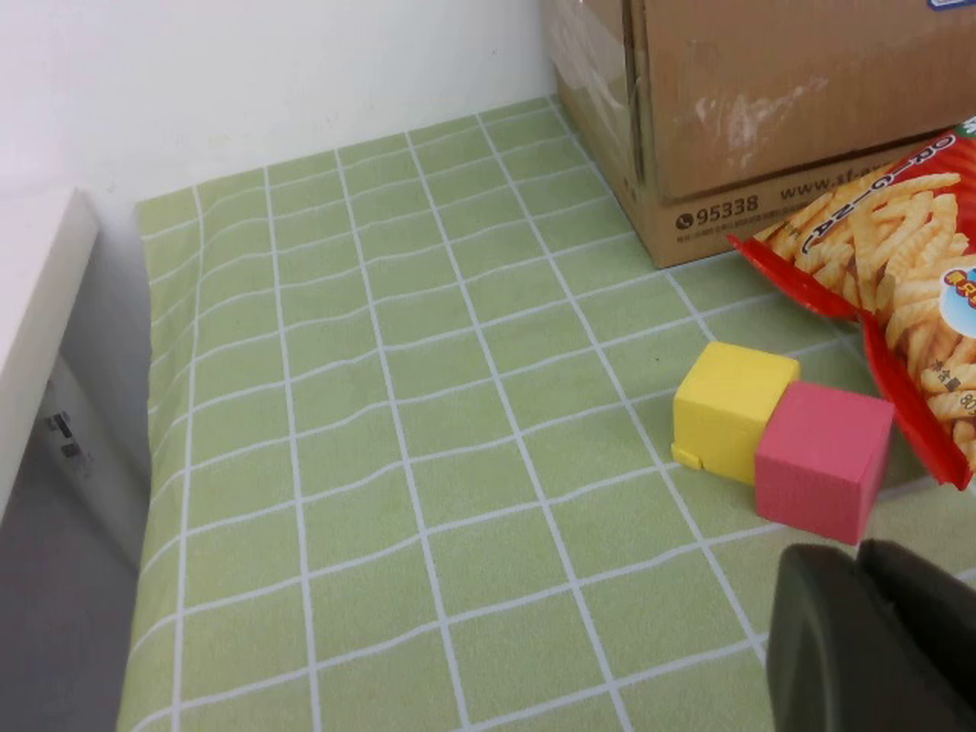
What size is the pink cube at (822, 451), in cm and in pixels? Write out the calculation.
True size ≈ 5.1 cm
Opposite edges: (799, 528), (842, 390)
Size in pixels = √((842 − 799)² + (528 − 390)²) = 145 px
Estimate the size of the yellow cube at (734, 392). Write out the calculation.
True size ≈ 4.8 cm
Opposite edges: (703, 467), (752, 349)
Size in pixels = √((752 − 703)² + (467 − 349)²) = 128 px
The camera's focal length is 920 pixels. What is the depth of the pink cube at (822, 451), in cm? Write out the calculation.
Depth = focal length × true size / size in pixels = 920 × 5.1 / 145 = 32.4 cm
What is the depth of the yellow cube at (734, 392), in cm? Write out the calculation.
Depth = focal length × true size / size in pixels = 920 × 4.8 / 128 = 34.5 cm
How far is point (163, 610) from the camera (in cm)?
35.7
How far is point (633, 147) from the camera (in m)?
0.415
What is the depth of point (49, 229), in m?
0.567
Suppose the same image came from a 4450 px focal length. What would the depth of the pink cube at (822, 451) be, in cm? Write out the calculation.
Depth = focal length × true size / size in pixels = 4450 × 5.1 / 145 = 156.5 cm
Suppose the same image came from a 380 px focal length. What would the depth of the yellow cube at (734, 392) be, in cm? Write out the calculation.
Depth = focal length × true size / size in pixels = 380 × 4.8 / 128 = 14.2 cm
